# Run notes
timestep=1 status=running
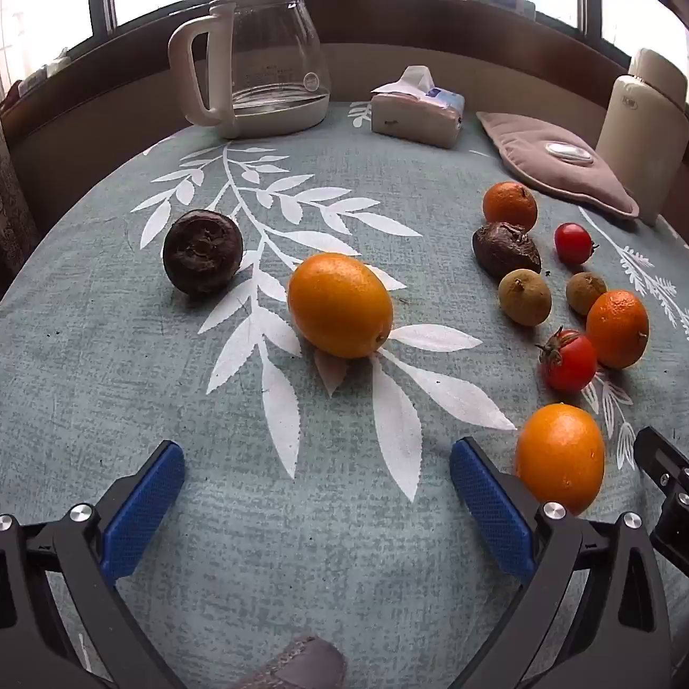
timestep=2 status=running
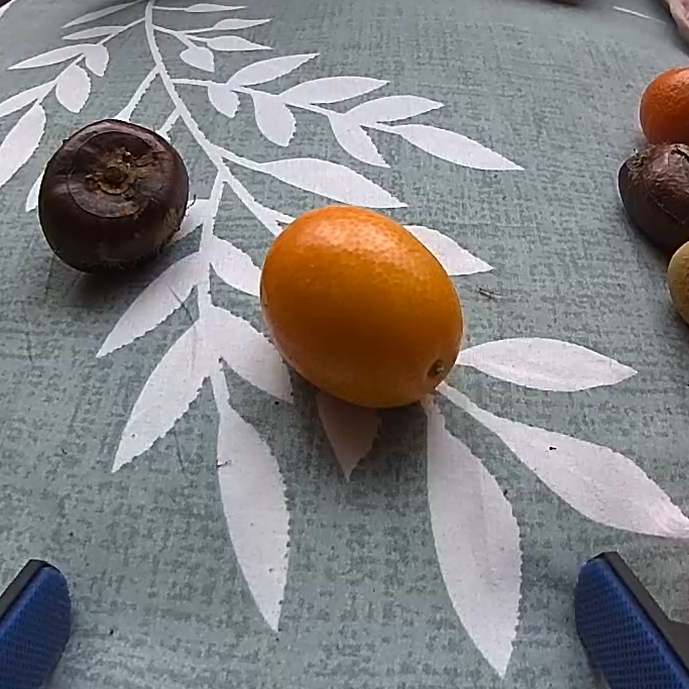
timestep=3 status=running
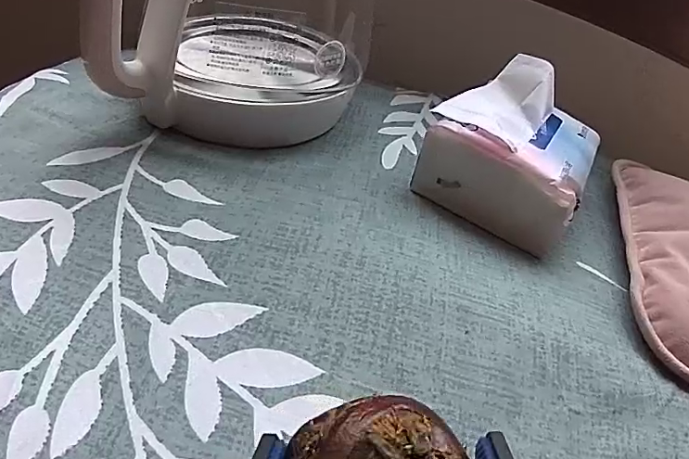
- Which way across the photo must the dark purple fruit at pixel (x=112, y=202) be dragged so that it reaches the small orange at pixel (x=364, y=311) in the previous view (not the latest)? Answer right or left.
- Right
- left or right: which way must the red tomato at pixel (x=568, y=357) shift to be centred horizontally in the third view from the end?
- Left
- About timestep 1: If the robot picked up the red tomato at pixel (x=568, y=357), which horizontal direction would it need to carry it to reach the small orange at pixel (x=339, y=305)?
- Left
